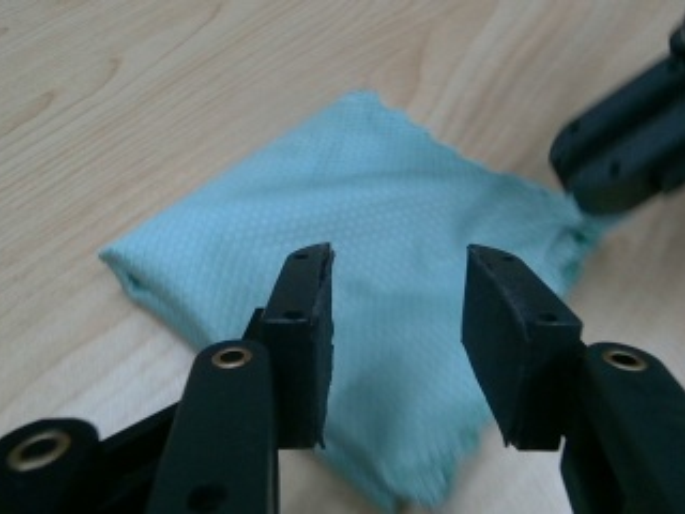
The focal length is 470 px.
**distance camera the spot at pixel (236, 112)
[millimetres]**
205 mm

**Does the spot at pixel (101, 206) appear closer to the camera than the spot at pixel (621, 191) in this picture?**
nope

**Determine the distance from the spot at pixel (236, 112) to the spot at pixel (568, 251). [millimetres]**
148 mm

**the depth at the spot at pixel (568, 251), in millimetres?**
165 mm

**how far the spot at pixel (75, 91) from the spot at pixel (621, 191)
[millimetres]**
220 mm

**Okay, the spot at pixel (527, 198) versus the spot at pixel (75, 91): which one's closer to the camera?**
the spot at pixel (527, 198)

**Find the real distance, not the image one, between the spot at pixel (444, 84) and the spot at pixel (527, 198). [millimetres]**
76 mm

